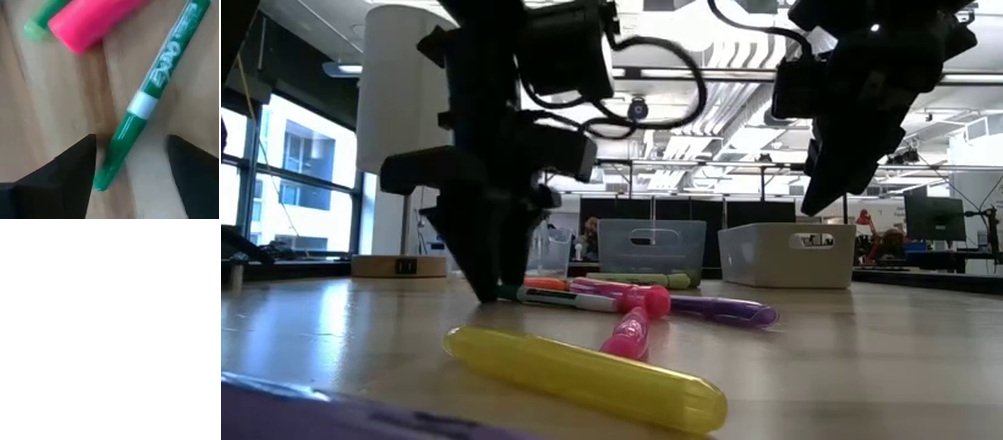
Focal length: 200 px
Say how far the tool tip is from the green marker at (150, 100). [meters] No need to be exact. 0.03
